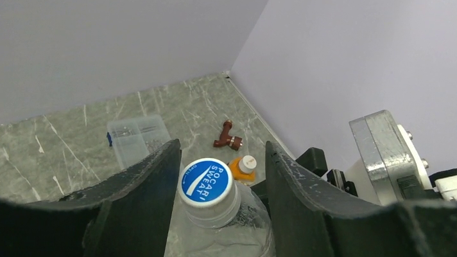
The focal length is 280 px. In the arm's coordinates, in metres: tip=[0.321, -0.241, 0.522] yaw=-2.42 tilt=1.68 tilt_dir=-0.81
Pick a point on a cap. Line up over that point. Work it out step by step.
Cap: at (209, 194)
Spot straight below the gripper: (217, 155)
Offset right in the image ≈ -0.002 m
Offset up in the image ≈ -0.024 m
Image right, in the arm's axes = (cos(yaw), sin(yaw)) = (cos(-2.42), sin(-2.42)) = (-0.751, -0.661)
Image up, in the arm's axes = (-sin(yaw), cos(yaw)) = (0.661, -0.751)
Move = offset right × image right + offset up × image up = -0.002 × (-0.751, -0.661) + (-0.024) × (0.661, -0.751) = (-0.014, 0.019) m
Goal = tip + move = (0.321, -0.241) + (-0.014, 0.019) = (0.307, -0.222) m
Distance to move = √((-0.014)² + 0.019²) = 0.024 m
Lined up already (within 0.02 m)? 0.024 ≥ 0.02, so no
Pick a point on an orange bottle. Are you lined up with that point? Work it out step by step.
Orange bottle: at (243, 165)
Spot straight below the gripper: (217, 155)
Offset right in the image ≈ 0.150 m
Offset up in the image ≈ 0.213 m (measured in the arm's xy plane; from this camera angle, the point appears below the landing spot)
Image right, in the arm's axes = (cos(yaw), sin(yaw)) = (cos(-2.42), sin(-2.42)) = (-0.751, -0.661)
Image up, in the arm's axes = (-sin(yaw), cos(yaw)) = (0.661, -0.751)
Move = offset right × image right + offset up × image up = 0.150 × (-0.751, -0.661) + 0.213 × (0.661, -0.751) = (0.028, -0.259) m
Goal = tip + move = (0.321, -0.241) + (0.028, -0.259) = (0.349, -0.500) m
Distance to move = √(0.028² + (-0.259)²) = 0.261 m
Lined up (within 0.02 m)? 0.261 ≥ 0.02, so no
